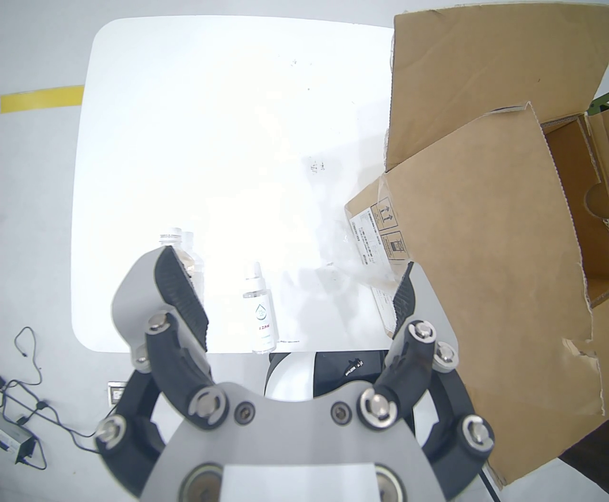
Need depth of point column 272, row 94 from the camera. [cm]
Point column 272, row 94 sits about 38.6 centimetres away.
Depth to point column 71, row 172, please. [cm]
That's 89.8 centimetres.
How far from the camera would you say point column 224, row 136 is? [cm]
Roughly 37.9 centimetres from the viewpoint.
